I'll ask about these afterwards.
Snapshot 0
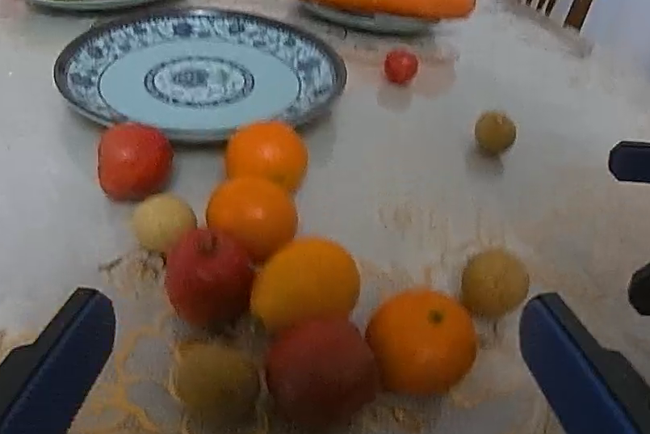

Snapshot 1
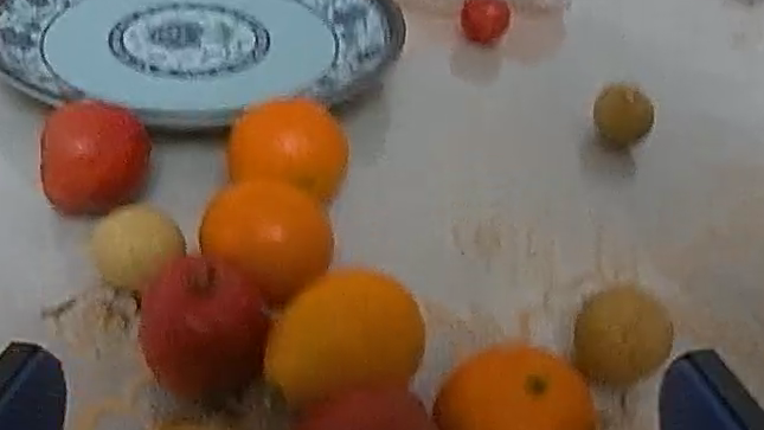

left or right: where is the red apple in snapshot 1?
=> Left.
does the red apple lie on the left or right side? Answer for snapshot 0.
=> Left.
